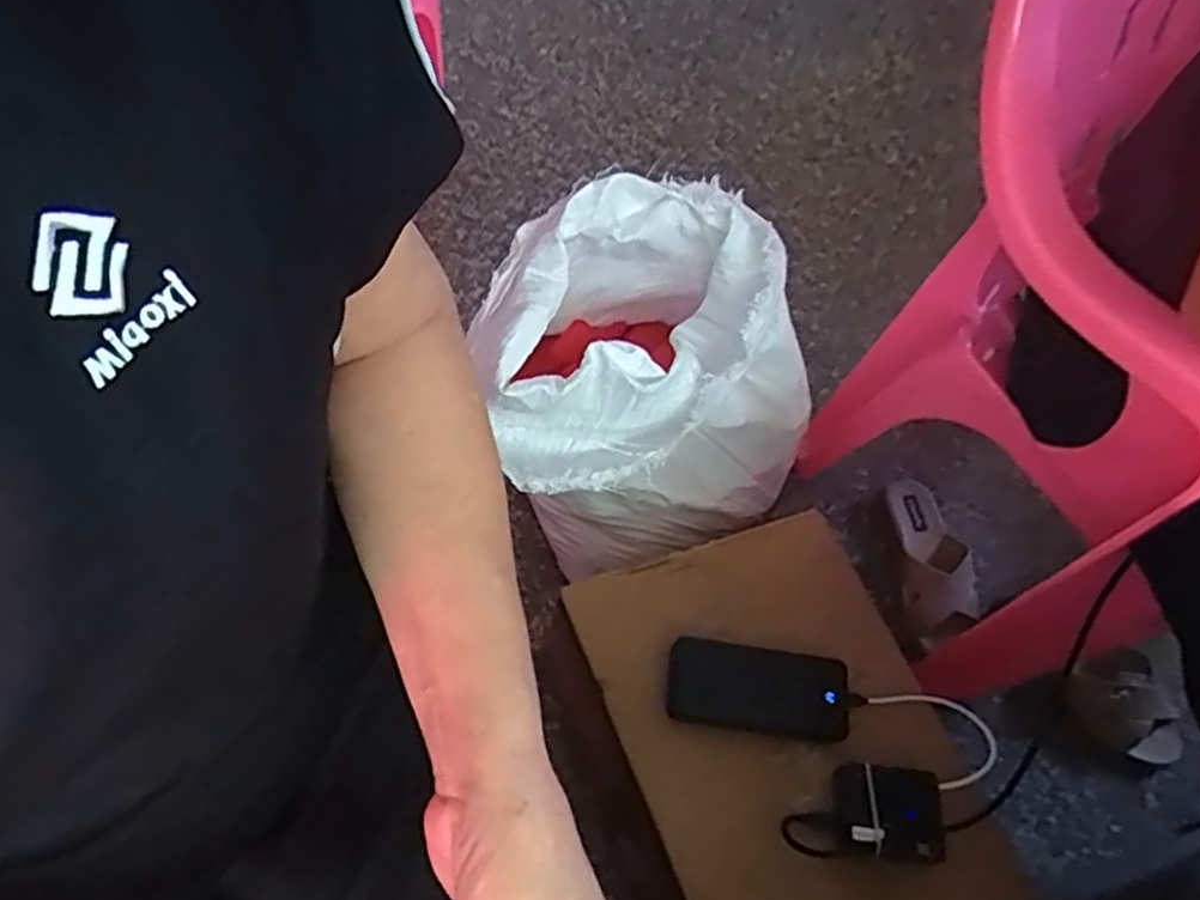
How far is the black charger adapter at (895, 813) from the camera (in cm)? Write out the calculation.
Edges: (830, 814), (943, 813)
True span ≈ 9.4 cm
Span in pixels = sqrt((943 - 830)^2 + (814 - 813)^2) = 113 px
Focal length ≈ 810 px
Depth = focal length * true span / span in pixels = 810 * 9.4 / 113 = 67.4 cm
